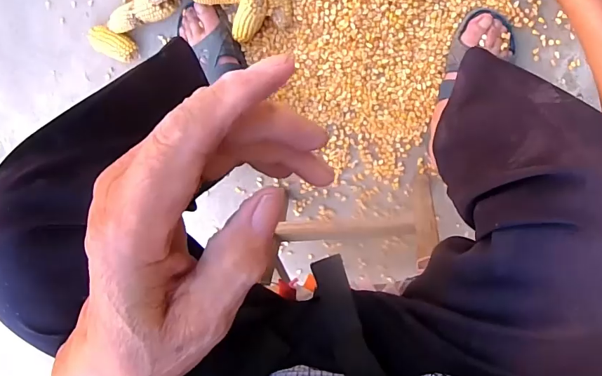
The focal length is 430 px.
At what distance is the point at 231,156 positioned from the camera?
0.167 meters

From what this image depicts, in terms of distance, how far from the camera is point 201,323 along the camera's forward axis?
14.7 cm

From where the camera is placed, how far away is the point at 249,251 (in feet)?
0.474

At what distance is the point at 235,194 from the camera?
784mm

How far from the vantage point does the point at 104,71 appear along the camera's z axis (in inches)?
27.60

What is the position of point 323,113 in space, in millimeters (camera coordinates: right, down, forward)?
(35, -113, 655)

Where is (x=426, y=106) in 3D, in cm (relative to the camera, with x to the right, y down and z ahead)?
(18.6, -12.0, 61.5)

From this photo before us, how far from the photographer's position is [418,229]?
23.12 inches

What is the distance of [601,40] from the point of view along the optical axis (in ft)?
1.032

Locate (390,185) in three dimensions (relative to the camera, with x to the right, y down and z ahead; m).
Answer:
(0.148, -0.004, 0.713)

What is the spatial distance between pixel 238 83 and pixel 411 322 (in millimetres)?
289

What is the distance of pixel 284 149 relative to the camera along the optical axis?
6.74 inches

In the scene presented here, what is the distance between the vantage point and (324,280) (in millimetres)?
408

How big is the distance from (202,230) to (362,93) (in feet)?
1.483
